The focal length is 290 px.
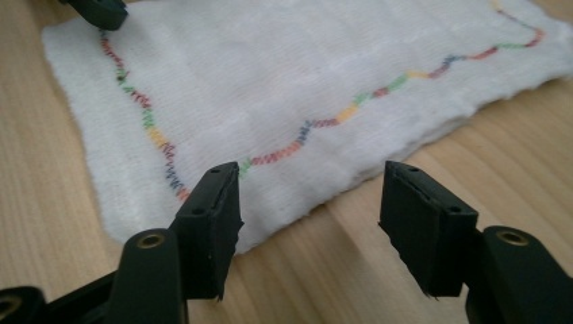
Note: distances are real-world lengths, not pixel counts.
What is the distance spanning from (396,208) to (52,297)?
123 millimetres

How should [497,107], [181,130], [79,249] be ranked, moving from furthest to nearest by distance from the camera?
[497,107]
[181,130]
[79,249]

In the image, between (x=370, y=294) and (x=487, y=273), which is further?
(x=370, y=294)

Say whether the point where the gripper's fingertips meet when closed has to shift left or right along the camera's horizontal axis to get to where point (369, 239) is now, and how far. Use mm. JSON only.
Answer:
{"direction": "right", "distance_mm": 26}

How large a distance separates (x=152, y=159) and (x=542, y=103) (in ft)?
0.68

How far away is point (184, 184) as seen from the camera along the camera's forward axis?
0.13 metres

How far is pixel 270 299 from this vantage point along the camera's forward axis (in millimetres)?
109

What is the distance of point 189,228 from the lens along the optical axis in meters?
0.07

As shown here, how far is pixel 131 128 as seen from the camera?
0.14 meters

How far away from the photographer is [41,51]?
0.15 metres

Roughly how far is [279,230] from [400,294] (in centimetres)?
5.3

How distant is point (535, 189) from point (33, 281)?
21.5 centimetres

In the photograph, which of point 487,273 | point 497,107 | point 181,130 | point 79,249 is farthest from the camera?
point 497,107

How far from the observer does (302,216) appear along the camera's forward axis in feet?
0.41

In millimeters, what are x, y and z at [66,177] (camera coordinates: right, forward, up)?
(-93, 124, -6)

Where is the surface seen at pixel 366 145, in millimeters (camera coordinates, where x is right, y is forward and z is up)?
(39, 141, 9)

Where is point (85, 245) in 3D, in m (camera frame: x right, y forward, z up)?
(-0.077, 0.113, -0.032)

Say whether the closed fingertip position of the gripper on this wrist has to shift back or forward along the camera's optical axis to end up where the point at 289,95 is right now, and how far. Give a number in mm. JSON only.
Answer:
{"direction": "forward", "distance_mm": 39}

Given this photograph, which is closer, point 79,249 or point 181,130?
point 79,249

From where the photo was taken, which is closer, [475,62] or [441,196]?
[441,196]

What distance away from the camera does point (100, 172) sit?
0.415 feet

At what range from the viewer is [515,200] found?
134 mm

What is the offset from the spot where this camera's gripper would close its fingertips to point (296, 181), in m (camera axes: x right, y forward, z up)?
(-0.004, 0.017, 0.000)

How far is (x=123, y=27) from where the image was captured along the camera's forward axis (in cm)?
16.5

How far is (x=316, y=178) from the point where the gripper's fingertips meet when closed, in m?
0.02

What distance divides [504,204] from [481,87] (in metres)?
0.07

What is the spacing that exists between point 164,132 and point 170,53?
0.167 feet
